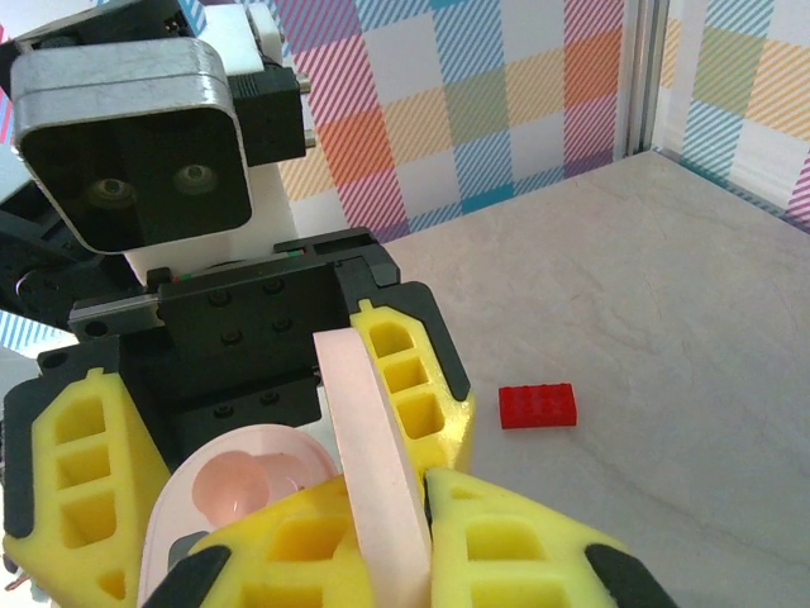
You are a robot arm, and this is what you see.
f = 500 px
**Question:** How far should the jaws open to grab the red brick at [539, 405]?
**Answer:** around 38 millimetres

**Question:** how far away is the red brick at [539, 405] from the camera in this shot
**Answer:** around 425 millimetres

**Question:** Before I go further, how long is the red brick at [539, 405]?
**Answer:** around 65 millimetres

